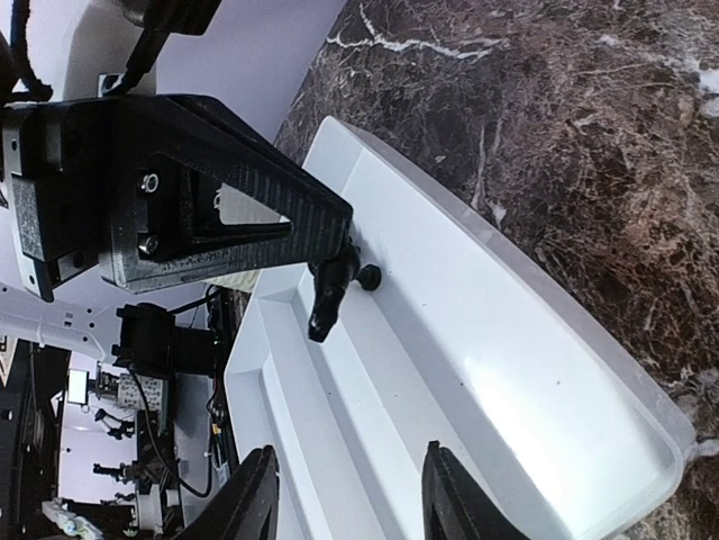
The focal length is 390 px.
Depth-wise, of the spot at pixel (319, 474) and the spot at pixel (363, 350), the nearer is the spot at pixel (363, 350).
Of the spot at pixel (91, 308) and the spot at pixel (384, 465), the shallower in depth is the spot at pixel (384, 465).
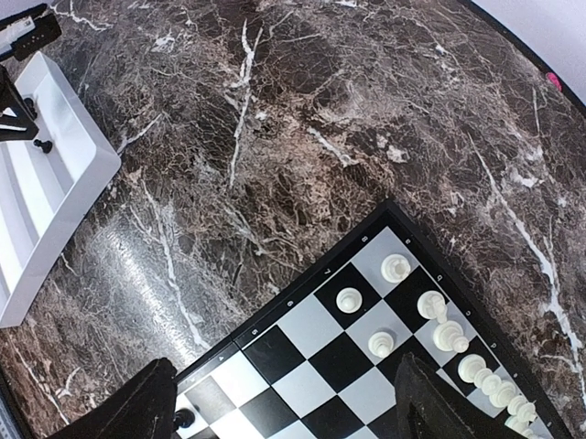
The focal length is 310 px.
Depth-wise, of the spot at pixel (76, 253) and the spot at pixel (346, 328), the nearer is the spot at pixel (346, 328).
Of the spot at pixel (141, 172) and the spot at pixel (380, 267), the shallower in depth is the spot at pixel (380, 267).
